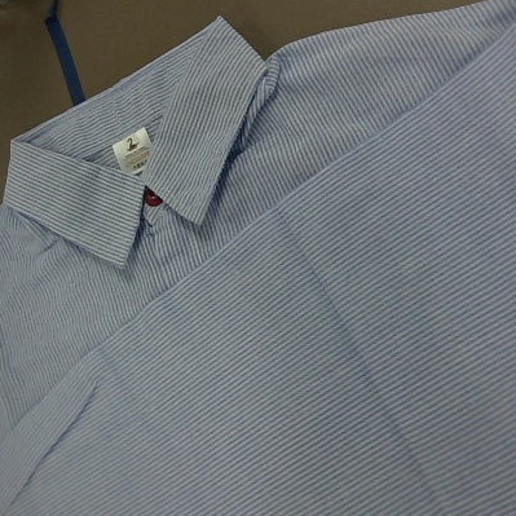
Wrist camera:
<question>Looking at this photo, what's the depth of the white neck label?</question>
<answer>375 mm.</answer>
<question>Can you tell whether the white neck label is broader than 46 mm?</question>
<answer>No.</answer>
